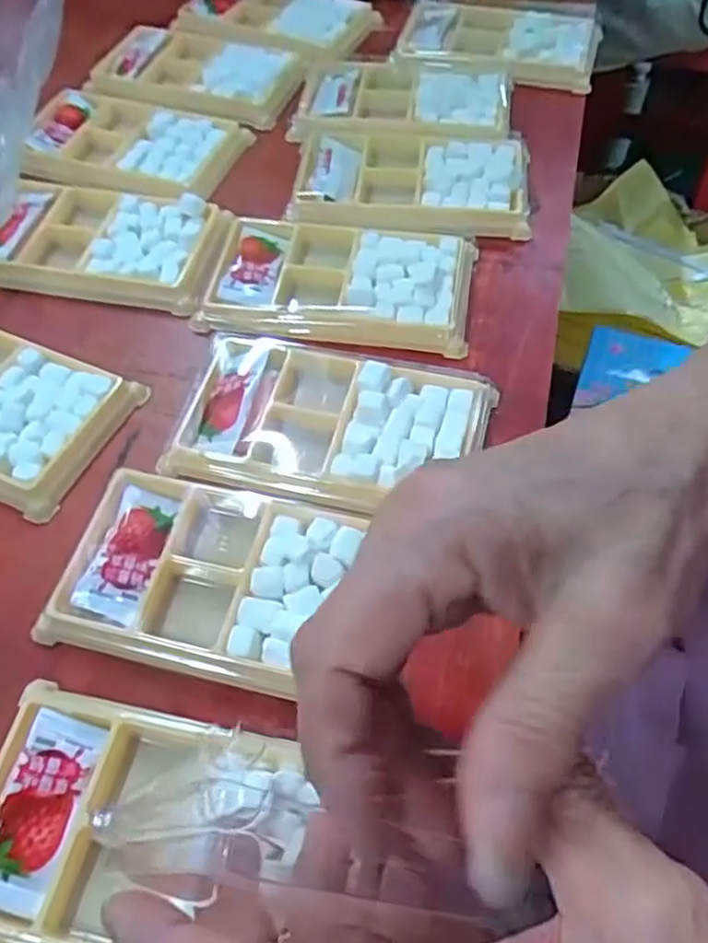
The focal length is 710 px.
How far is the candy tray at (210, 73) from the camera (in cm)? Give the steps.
Edges: (106, 54), (292, 97)
Real size ≈ 12.8 cm
Apparent size = √((292 - 106)² + (97 - 54)²) = 191 px
Depth = focal length · real size / apparent size = 710 · 12.8 / 191 = 47.6 cm
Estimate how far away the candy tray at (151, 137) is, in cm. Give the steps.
Edges: (32, 130), (231, 169)
Real size ≈ 12.4 cm
Apparent size = √((231 - 32)² + (169 - 130)²) = 203 px
Depth = focal length · real size / apparent size = 710 · 12.4 / 203 = 43.4 cm
